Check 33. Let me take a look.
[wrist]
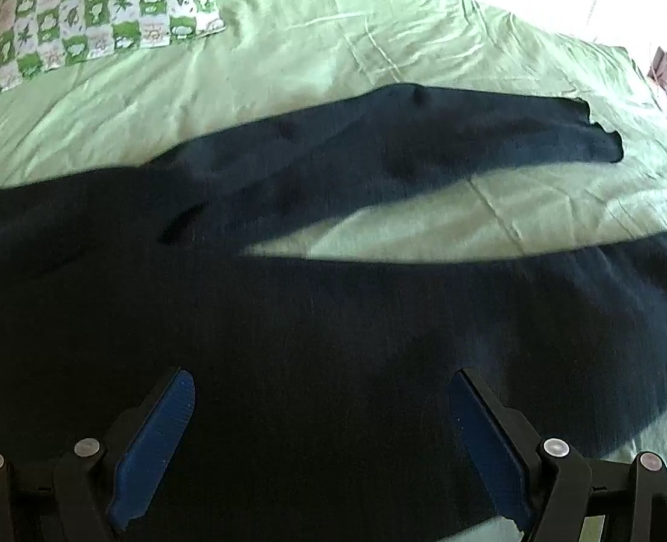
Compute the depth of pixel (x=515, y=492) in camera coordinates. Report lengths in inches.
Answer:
about 2.5 inches
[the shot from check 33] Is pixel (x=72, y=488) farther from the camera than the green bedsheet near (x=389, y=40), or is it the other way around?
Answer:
the green bedsheet near (x=389, y=40)
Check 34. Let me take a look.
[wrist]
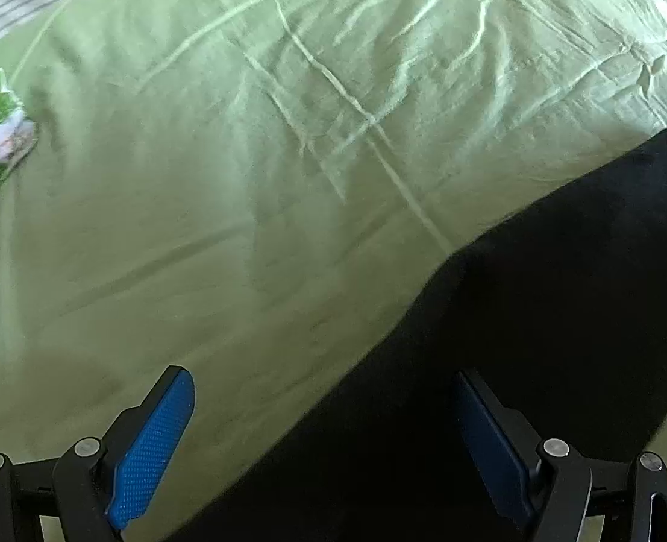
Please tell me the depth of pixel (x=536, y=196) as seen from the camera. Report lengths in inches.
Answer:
about 5.8 inches
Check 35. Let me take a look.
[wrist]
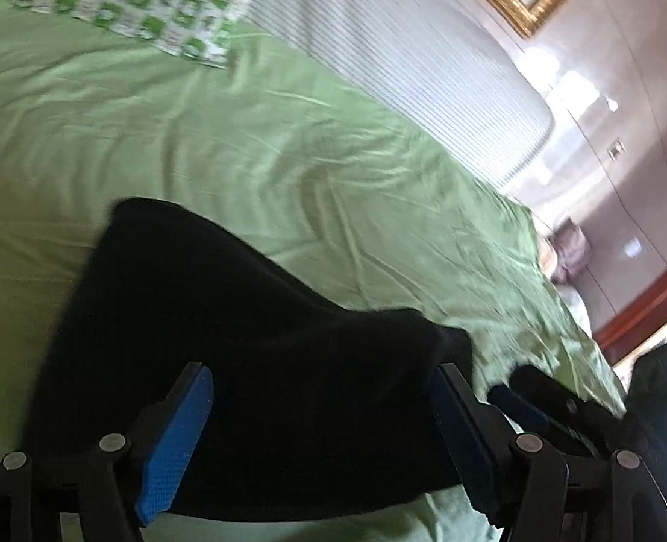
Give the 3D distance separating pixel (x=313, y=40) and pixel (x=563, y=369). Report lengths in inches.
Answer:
about 26.6 inches
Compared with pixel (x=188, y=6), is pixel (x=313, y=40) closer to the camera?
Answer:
nope
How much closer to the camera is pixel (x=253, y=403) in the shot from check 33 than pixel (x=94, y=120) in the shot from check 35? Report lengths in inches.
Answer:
5.2 inches
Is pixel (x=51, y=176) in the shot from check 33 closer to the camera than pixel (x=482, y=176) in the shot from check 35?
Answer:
yep
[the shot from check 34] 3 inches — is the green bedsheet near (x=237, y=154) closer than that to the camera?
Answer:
nope
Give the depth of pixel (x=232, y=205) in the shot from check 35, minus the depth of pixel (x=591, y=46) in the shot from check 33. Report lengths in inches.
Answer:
-7.3 inches
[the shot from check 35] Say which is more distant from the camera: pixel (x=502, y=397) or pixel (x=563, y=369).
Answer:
pixel (x=563, y=369)
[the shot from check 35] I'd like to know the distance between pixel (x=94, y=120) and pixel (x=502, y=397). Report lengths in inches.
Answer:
about 16.3 inches
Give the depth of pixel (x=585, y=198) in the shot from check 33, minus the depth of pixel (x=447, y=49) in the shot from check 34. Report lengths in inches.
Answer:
1.7 inches
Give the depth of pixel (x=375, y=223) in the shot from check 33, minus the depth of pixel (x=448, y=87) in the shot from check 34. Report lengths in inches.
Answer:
1.6 inches
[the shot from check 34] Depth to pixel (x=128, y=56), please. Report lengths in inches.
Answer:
about 7.4 inches
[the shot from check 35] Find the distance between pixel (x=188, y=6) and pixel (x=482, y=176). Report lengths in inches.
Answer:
about 31.0 inches
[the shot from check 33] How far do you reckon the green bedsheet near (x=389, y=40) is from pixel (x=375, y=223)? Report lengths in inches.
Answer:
about 12.7 inches
